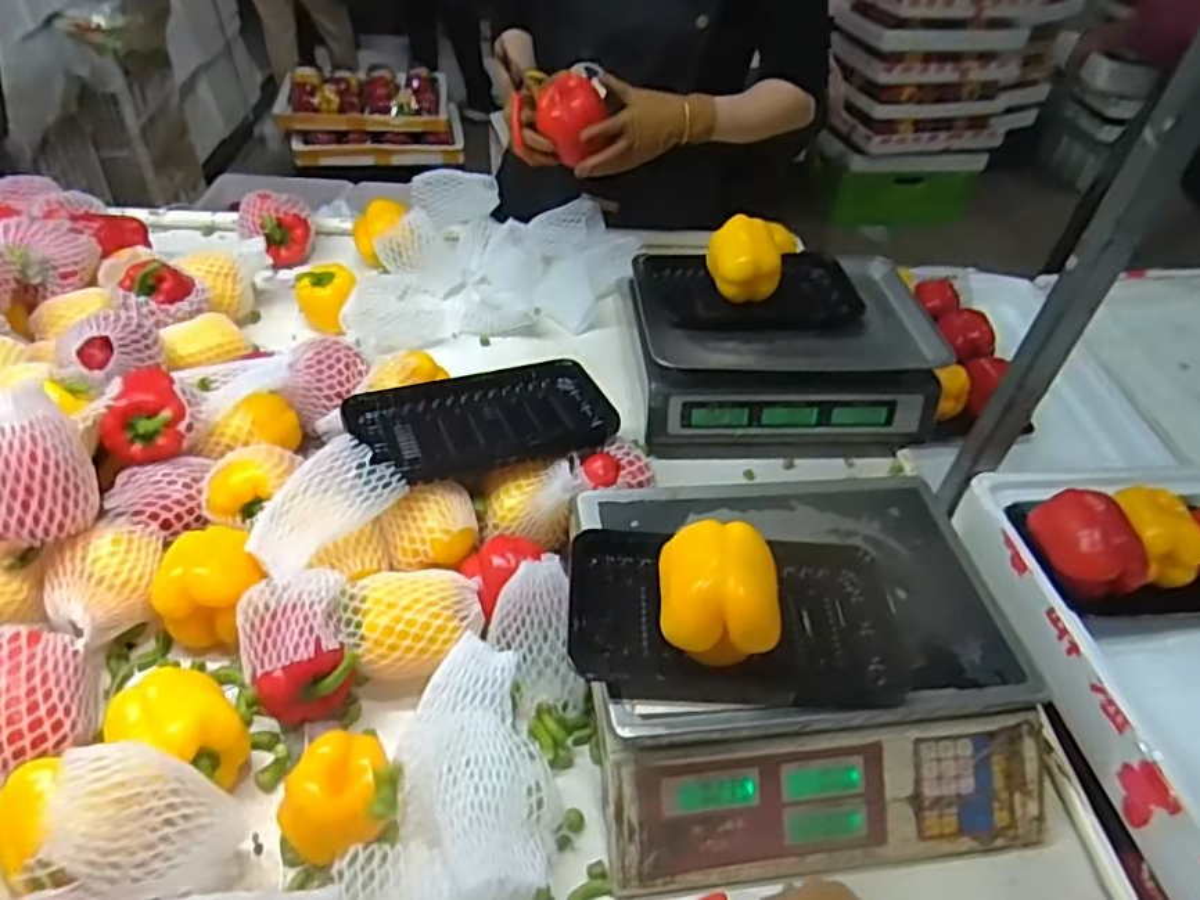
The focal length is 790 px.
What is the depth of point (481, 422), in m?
0.773
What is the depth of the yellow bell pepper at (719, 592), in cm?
57.6
